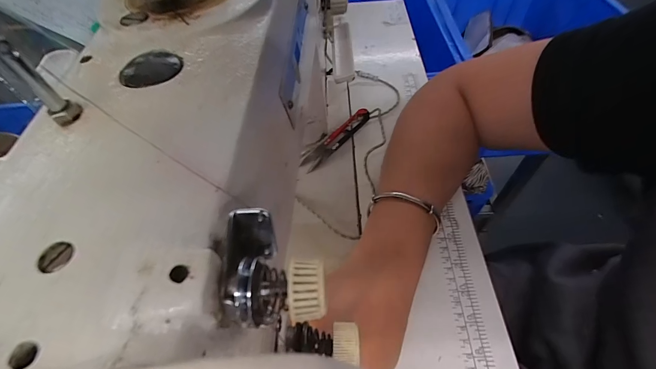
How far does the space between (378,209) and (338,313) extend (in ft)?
0.314

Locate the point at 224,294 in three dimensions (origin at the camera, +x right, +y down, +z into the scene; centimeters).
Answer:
(-2.5, 2.6, 7.7)

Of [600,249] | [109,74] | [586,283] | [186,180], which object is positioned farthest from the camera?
[600,249]

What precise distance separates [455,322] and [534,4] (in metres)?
0.924

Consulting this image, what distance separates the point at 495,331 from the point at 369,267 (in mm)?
123

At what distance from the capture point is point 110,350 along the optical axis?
2.51 inches

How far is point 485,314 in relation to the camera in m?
0.270

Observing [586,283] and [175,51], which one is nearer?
[175,51]

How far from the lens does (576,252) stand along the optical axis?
419 millimetres

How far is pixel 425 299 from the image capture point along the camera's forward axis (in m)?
0.278

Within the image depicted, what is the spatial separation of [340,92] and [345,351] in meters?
0.363

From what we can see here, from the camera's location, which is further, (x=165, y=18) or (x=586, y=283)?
(x=586, y=283)

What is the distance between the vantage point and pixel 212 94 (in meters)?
0.110

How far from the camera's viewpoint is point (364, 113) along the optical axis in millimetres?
388

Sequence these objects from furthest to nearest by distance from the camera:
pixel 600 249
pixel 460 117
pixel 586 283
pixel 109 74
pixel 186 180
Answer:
1. pixel 600 249
2. pixel 586 283
3. pixel 460 117
4. pixel 109 74
5. pixel 186 180

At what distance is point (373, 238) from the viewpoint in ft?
0.851

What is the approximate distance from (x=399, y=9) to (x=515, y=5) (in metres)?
0.511

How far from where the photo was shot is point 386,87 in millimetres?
438

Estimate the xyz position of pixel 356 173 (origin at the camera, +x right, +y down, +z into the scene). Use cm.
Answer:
(3.2, -1.3, 36.2)

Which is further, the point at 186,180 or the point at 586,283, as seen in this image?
the point at 586,283

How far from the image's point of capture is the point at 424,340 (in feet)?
0.854

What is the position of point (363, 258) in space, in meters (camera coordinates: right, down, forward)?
(0.028, 0.057, 0.249)

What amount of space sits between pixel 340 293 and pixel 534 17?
0.984 m
